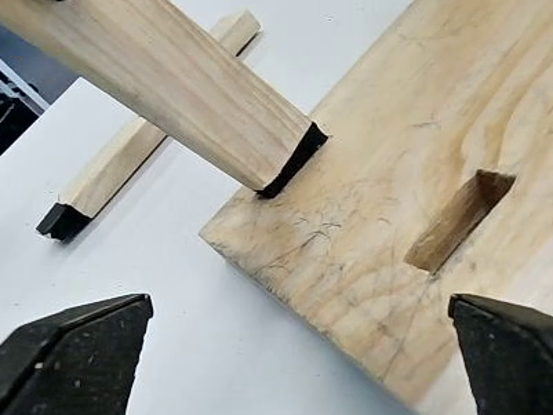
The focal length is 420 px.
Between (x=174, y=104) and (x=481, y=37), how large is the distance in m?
0.120

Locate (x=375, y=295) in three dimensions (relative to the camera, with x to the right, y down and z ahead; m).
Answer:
(0.031, 0.027, 0.125)

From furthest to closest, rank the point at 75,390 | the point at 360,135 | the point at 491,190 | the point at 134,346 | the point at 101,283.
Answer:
the point at 101,283 → the point at 360,135 → the point at 491,190 → the point at 134,346 → the point at 75,390

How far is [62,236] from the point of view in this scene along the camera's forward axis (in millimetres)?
331

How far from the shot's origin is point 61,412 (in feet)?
0.208

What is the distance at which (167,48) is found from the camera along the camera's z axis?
0.156 meters

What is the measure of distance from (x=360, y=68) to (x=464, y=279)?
0.416 feet

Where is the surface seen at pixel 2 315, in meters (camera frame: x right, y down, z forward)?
(-0.199, 0.079, 0.309)

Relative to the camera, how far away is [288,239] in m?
0.162

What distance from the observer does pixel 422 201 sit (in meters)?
0.136

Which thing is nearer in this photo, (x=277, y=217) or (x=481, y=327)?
(x=481, y=327)

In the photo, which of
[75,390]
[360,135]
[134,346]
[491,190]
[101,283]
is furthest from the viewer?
[101,283]

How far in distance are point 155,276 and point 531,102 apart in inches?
7.77

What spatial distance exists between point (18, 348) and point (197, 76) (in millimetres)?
118

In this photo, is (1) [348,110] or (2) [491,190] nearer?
(2) [491,190]

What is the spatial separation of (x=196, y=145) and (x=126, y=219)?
0.160 meters

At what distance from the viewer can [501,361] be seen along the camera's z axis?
70 mm

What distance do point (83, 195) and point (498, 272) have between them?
0.295 meters

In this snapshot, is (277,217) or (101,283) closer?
(277,217)

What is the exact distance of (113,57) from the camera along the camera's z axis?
147 mm

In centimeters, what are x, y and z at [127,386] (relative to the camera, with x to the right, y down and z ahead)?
(-3.2, 3.9, 8.8)

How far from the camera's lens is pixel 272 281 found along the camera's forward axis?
6.08 inches

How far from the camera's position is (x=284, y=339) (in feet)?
0.536
